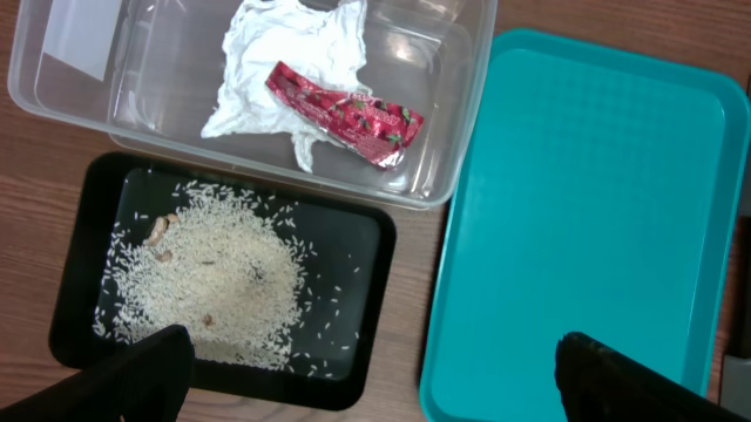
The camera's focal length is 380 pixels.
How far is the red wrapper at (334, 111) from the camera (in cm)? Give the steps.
True size ≈ 13.4 cm
Edge pixels: (265, 82), (410, 144)
Size in the image = √((410 - 265)² + (144 - 82)²) = 158 px
Distance from the camera = focal length × true size / size in the image = 380 × 13.4 / 158 = 32.2 cm
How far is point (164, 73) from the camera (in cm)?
35.7
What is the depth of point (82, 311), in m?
0.345
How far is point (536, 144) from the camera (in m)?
0.392
